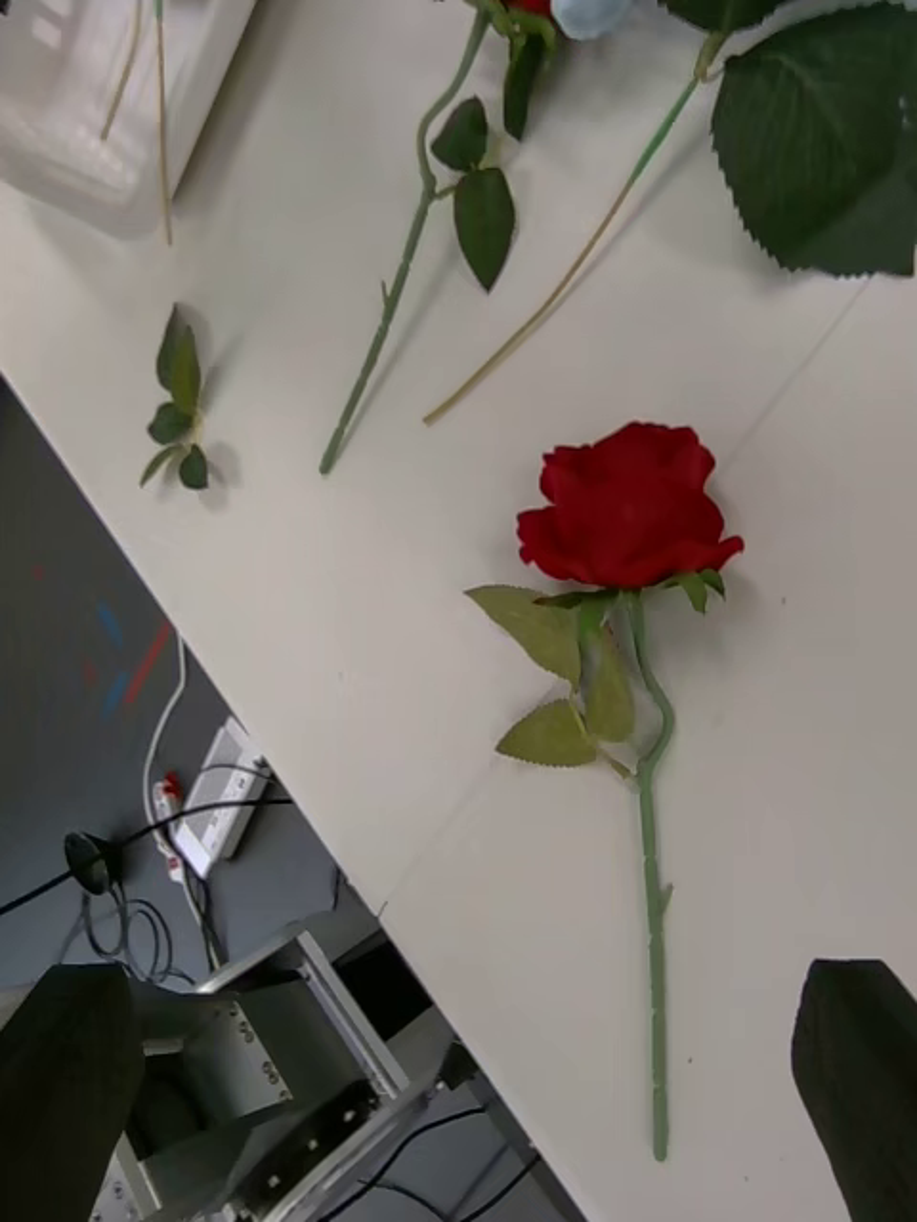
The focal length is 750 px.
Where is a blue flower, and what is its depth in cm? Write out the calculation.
Pixel: (574, 20)
Opposite edges: (556, 20), (621, 20)
Size in pixels = 621 − 556 = 65 px
True size ≈ 2.9 cm
Depth = focal length × true size / size in pixels = 750 × 2.9 / 65 = 33.5 cm
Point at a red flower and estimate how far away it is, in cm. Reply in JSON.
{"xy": [635, 506], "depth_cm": 27.6}
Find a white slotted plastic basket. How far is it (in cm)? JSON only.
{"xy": [58, 79], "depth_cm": 64.8}
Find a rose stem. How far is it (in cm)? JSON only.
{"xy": [390, 298], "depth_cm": 42.7}
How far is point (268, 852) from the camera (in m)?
1.55
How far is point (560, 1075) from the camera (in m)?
0.35
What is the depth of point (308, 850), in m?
1.49
